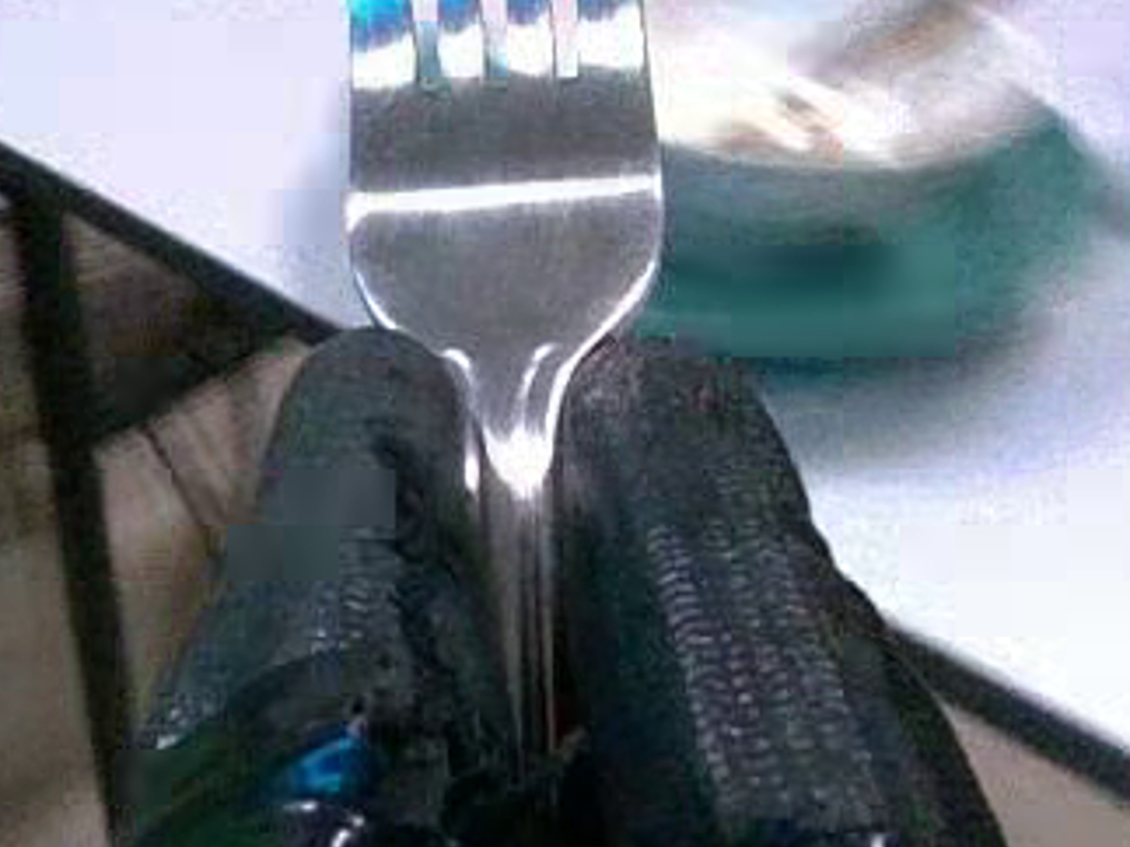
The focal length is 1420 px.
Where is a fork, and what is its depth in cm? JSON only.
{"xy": [502, 141], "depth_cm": 11.7}
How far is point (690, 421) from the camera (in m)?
0.080
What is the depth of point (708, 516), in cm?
7.1
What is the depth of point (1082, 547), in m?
0.326
